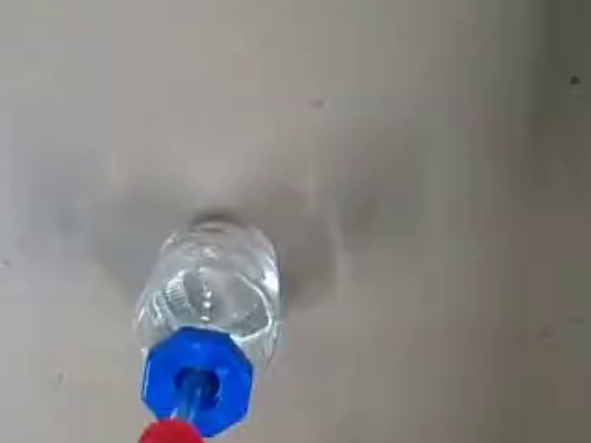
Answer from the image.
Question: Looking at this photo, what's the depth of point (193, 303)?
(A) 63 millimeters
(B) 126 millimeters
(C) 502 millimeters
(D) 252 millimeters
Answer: D

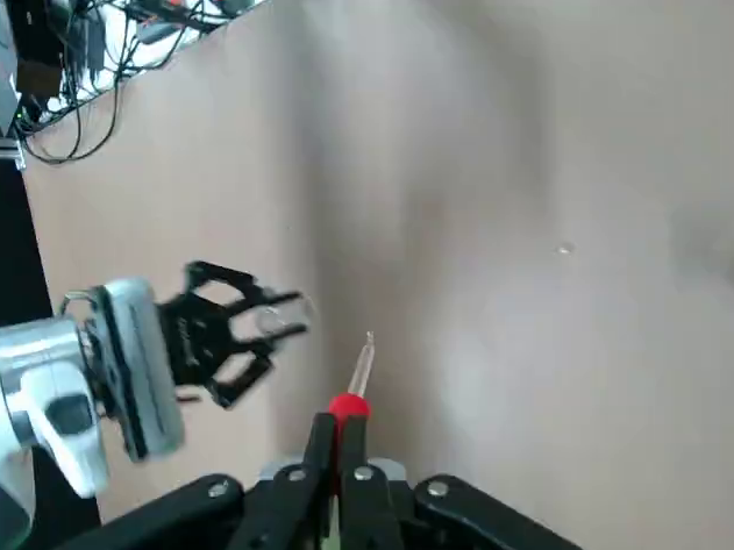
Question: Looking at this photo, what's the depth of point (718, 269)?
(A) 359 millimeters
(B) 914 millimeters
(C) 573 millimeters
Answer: A

